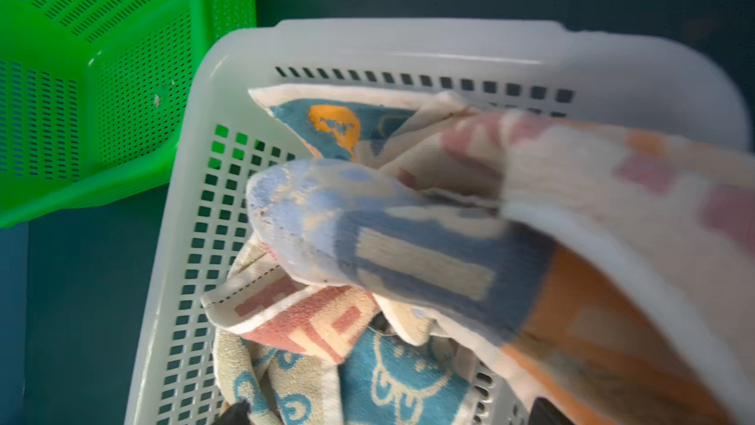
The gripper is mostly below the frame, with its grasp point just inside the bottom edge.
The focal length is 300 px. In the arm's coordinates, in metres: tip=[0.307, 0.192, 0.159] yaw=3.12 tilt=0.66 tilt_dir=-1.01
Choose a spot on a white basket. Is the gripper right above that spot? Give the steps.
White basket: pixel (415, 44)
Where the gripper would land: (443, 348)
Gap right in the image: about 0.003 m
Gap up in the image: about 0.141 m
Image right, in the arm's axes = (cos(yaw), sin(yaw)) = (cos(3.12), sin(3.12)) = (-1.000, 0.022)
Image up, in the arm's axes = (-sin(yaw), cos(yaw)) = (-0.022, -1.000)
Move = gap right * image right + gap up * image up = 0.003 * (-1.000, 0.022) + 0.141 * (-0.022, -1.000) = (-0.006, -0.141) m
New position = tip + move = (0.307, 0.192) + (-0.006, -0.141) = (0.301, 0.051) m
Distance to move = sqrt((-0.006)^2 + (-0.141)^2) = 0.141 m
Lined up (within 0.02 m)? 0.141 >= 0.02, so no
